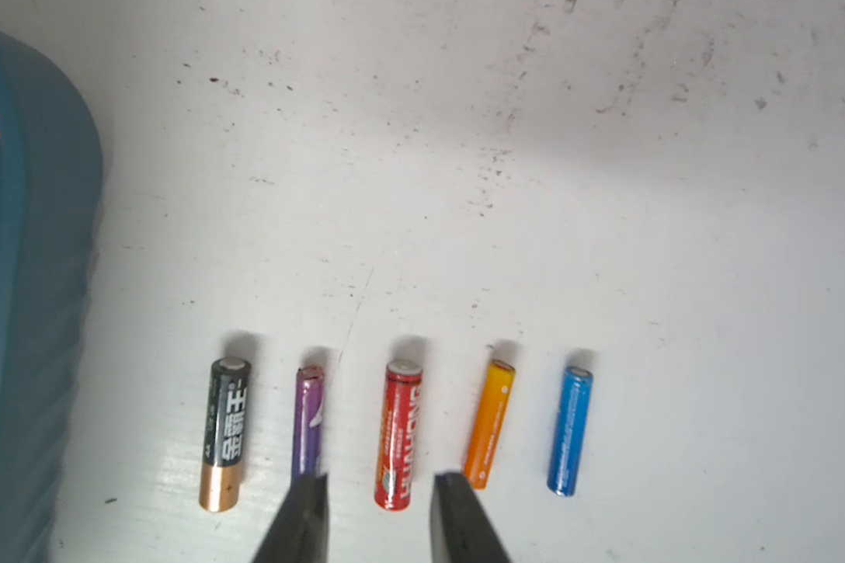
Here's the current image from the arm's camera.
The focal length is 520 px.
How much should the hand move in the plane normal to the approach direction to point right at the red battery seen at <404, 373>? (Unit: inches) 0.5in to the right, 1.7in down
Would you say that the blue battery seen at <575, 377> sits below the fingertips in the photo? No
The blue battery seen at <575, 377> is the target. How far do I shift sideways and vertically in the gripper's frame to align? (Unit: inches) 2.9in to the right, 1.9in down
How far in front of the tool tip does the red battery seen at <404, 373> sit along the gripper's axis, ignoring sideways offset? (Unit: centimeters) Around 7.6cm
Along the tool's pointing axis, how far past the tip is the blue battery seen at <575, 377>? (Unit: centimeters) Around 8.1cm
